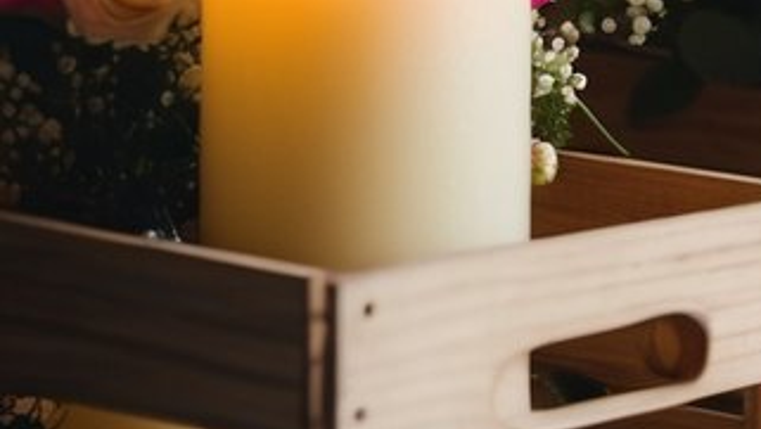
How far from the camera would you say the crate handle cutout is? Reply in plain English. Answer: It's roughly 1.36 m from the lens.
